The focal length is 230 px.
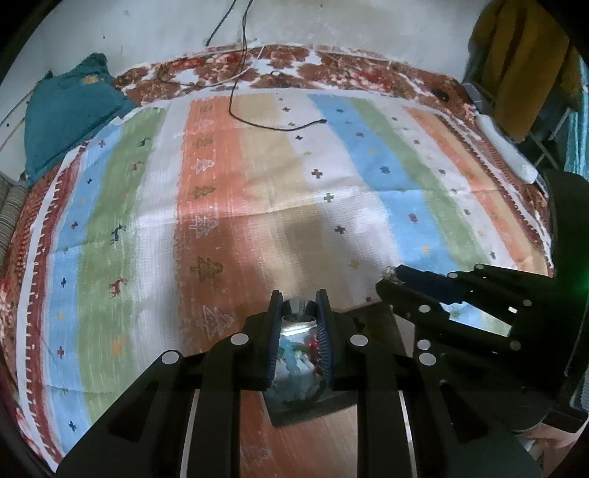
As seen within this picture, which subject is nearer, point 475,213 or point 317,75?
point 475,213

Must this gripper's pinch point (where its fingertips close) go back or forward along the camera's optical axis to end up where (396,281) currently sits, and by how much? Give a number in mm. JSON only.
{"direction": "forward", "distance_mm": 24}

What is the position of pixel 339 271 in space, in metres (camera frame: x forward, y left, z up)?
(0.289, -0.054, -0.038)

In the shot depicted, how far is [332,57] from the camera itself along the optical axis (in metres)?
0.645

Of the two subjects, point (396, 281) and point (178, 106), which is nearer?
point (396, 281)

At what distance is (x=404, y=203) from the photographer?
0.359 metres

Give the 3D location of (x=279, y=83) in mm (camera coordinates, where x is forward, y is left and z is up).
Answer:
(555, 56, 475)

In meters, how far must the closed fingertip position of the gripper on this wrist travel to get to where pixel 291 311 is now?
0.022

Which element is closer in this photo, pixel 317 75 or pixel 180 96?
pixel 180 96

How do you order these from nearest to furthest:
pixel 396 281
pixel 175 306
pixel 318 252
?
pixel 396 281, pixel 175 306, pixel 318 252

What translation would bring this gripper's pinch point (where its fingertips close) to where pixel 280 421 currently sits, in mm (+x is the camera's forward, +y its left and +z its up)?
(13, 15, -113)

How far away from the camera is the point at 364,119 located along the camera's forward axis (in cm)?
50.1

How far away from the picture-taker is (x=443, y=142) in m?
0.538

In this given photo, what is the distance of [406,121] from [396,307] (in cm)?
63.2

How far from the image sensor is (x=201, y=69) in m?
0.533

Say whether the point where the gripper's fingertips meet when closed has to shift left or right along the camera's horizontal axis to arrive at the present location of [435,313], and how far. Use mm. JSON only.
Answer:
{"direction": "right", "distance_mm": 79}

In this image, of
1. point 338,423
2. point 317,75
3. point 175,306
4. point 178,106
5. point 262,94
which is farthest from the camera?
point 317,75

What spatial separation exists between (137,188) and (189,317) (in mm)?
241

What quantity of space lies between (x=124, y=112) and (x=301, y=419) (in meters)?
0.755

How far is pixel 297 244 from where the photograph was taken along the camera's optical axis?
300mm

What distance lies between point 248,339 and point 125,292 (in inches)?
10.03

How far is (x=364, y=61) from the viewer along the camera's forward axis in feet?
2.219

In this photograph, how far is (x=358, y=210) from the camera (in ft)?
1.108

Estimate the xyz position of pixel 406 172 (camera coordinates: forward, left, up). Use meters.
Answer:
(0.409, -0.220, 0.142)

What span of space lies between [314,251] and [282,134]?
26.1 cm

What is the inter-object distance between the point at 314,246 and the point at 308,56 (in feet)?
2.514

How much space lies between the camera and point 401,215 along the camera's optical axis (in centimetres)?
34.5
